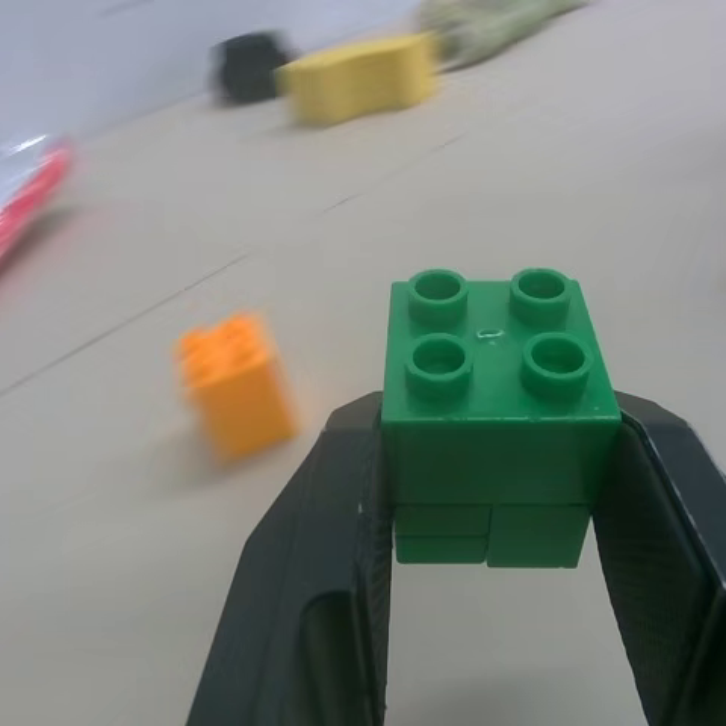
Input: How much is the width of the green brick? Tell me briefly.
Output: Somewhere near 30 mm.
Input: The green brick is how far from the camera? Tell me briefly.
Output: 75 mm or so.
